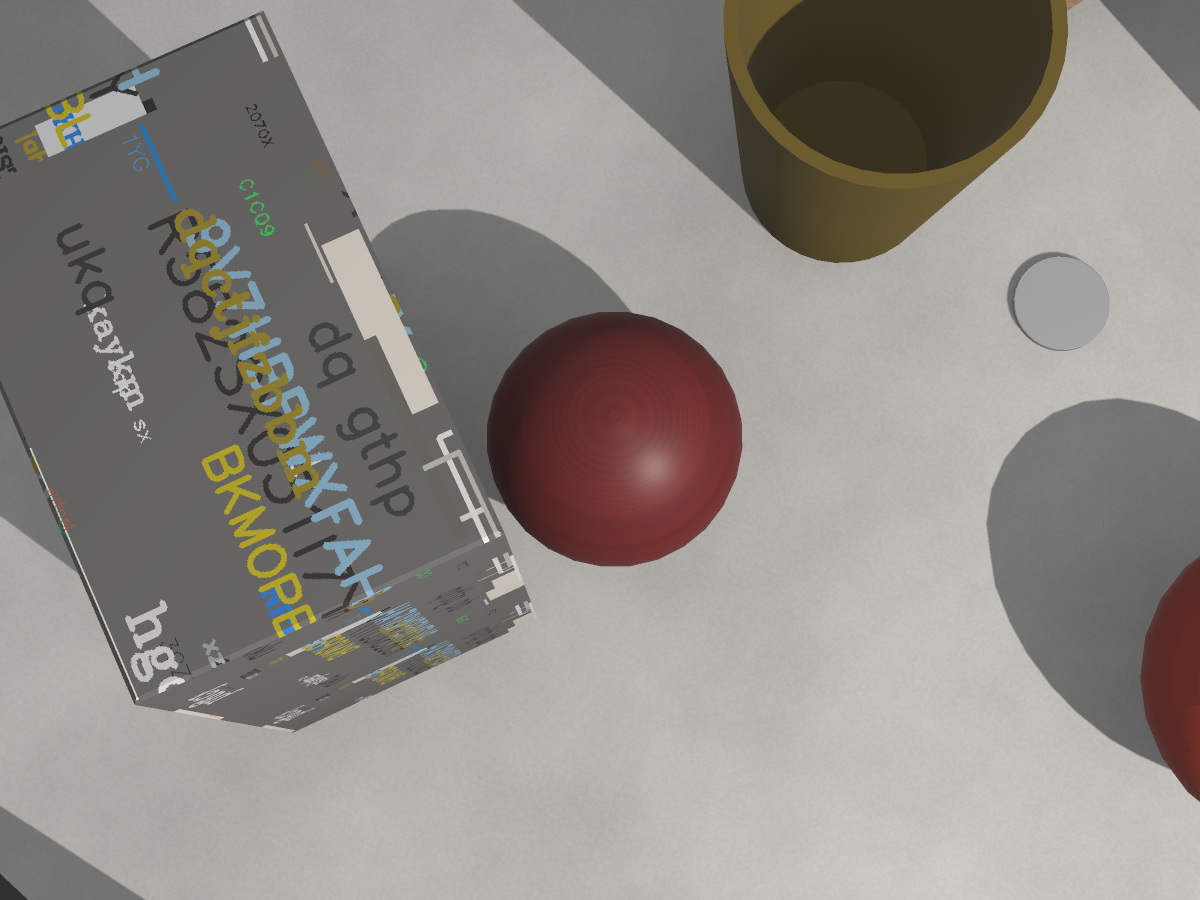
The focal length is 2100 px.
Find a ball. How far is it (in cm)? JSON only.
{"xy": [614, 439], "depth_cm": 43.8}
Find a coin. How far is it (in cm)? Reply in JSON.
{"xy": [1061, 303], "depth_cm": 49.8}
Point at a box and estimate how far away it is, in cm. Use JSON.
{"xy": [234, 398], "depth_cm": 32.6}
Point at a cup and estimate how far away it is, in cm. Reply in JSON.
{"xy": [880, 109], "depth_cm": 50.3}
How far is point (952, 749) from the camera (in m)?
0.483
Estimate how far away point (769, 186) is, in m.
0.452
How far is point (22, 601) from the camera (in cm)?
48.9
